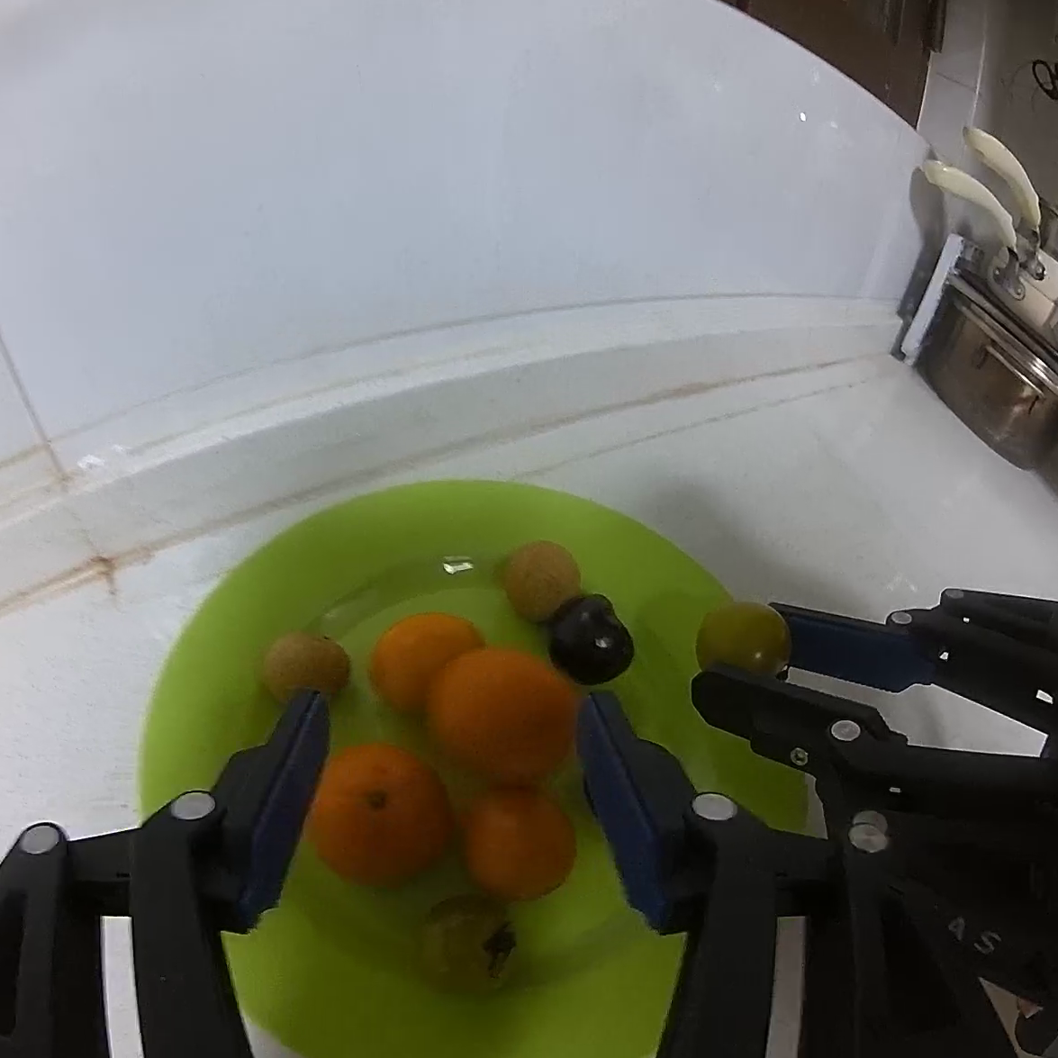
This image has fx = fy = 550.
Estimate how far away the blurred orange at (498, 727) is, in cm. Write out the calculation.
True size: about 3.5 cm
Edge pixels: (481, 777), (524, 652)
Size in the image = sqrt((524 - 481)^2 + (777 - 652)^2) = 132 px
Depth = focal length * true size / size in the image = 550 * 3.5 / 132 = 14.6 cm
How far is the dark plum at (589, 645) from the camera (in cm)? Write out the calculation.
True size: about 3.1 cm
Edge pixels: (563, 604), (612, 681)
Size in the image = sqrt((612 - 563)^2 + (681 - 604)^2) = 91 px
Depth = focal length * true size / size in the image = 550 * 3.1 / 91 = 18.7 cm
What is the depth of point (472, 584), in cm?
21.0
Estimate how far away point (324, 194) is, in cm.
16.3
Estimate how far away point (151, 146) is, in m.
0.120
